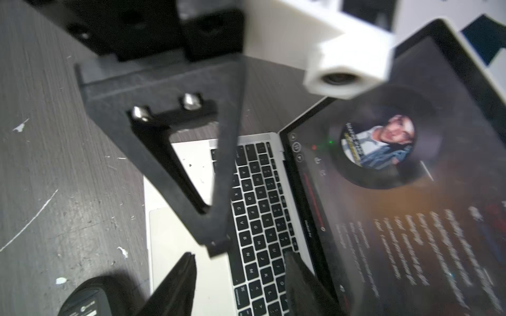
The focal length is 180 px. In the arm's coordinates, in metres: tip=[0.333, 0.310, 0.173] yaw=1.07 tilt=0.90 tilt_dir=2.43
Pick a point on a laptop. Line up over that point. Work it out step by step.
Laptop: at (371, 189)
Where the gripper would land: (213, 249)
Gap right in the image: about 0.155 m
Gap up in the image: about 0.060 m
Image right, in the arm's axes = (cos(yaw), sin(yaw)) = (cos(1.07), sin(1.07)) = (0.480, 0.877)
Image up, in the arm's axes = (-sin(yaw), cos(yaw)) = (-0.877, 0.480)
Move = gap right * image right + gap up * image up = 0.155 * (0.480, 0.877) + 0.060 * (-0.877, 0.480) = (0.022, 0.165) m
Goal = tip + move = (0.333, 0.310) + (0.022, 0.165) = (0.355, 0.475) m
Distance to move = sqrt(0.022^2 + 0.165^2) = 0.166 m
Lined up to begin with (within 0.02 m)? 0.166 >= 0.02, so no
